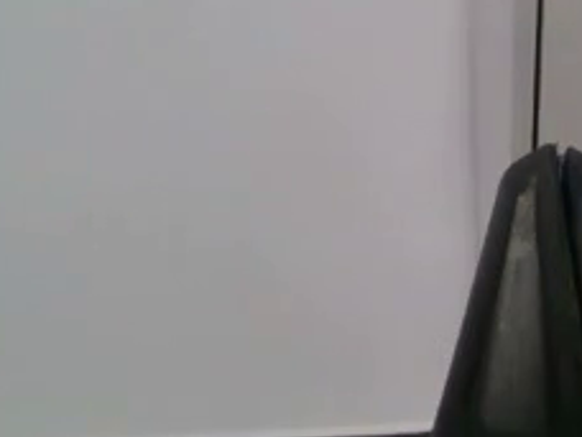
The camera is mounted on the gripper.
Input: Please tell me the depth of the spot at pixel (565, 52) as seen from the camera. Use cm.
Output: About 26.7 cm.
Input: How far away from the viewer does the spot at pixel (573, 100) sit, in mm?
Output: About 279 mm.
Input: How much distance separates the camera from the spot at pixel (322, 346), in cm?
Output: About 73.9 cm.
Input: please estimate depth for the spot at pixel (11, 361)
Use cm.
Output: About 78.4 cm.
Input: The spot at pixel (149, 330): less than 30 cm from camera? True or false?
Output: False.
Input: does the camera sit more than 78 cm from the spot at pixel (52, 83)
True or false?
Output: False.
